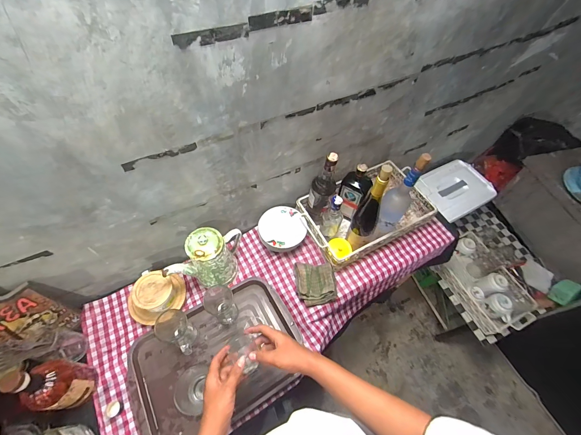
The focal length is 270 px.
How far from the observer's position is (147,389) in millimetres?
683

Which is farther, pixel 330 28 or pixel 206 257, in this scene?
pixel 206 257

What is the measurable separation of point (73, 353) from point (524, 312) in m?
1.612

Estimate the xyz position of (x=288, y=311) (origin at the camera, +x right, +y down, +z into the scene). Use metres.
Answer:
(-0.005, 0.279, 0.795)

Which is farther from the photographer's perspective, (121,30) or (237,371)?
(237,371)

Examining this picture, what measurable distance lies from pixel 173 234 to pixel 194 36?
0.520m

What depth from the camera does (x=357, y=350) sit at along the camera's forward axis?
142.4cm

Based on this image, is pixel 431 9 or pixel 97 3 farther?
pixel 431 9

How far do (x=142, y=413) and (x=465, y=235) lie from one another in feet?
4.771

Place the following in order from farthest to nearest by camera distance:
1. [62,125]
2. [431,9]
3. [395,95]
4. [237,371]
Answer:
[395,95] → [431,9] → [237,371] → [62,125]

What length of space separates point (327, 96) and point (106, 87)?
45.1 centimetres

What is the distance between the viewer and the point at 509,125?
1.438 meters

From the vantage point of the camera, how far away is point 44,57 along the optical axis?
0.352m

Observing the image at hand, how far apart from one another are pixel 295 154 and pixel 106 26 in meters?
0.484

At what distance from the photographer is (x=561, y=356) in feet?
4.162

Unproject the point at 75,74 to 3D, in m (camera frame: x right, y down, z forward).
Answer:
(-0.306, -0.205, 0.382)

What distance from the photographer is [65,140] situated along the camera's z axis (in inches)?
17.29

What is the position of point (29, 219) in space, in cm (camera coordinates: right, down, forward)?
(-50.4, 0.3, 51.6)

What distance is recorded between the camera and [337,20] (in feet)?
1.664

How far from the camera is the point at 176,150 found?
0.556 m

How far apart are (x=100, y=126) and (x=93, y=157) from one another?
66mm

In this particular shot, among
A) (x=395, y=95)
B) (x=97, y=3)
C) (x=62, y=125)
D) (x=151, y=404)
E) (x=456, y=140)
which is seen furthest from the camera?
(x=456, y=140)

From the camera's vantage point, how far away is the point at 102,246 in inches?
26.45
